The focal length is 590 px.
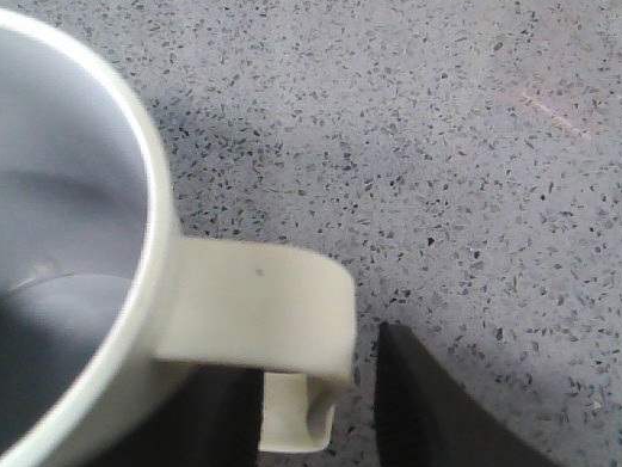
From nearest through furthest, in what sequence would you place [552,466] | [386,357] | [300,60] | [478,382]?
[552,466] → [386,357] → [478,382] → [300,60]

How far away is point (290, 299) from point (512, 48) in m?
0.192

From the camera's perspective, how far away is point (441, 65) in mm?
225

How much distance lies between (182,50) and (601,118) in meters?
0.158

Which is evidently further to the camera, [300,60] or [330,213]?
[300,60]

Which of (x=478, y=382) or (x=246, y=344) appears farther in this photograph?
(x=478, y=382)

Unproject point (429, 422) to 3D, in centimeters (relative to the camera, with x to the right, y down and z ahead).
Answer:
(1.6, 2.5, 7.9)

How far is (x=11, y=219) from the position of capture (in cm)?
14.6

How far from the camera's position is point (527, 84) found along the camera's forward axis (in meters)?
0.221

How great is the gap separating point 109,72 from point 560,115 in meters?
0.176

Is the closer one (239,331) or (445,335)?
(239,331)

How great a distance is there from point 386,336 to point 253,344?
4.1 centimetres

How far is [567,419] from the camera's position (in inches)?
6.35

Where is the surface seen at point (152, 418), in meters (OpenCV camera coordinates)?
(-0.021, 0.025, 0.079)

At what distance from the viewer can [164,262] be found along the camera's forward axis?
7.4 cm

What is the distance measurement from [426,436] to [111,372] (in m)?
0.040

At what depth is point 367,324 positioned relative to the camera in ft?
0.568

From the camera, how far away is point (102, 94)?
0.292 feet

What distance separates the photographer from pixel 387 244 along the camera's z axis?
7.32 inches

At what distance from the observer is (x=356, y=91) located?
8.57 inches

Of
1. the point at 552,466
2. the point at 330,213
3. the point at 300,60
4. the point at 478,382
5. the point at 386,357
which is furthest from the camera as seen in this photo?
the point at 300,60

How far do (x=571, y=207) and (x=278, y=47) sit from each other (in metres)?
0.123

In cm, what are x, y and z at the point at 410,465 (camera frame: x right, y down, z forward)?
(1.5, 3.4, 8.7)
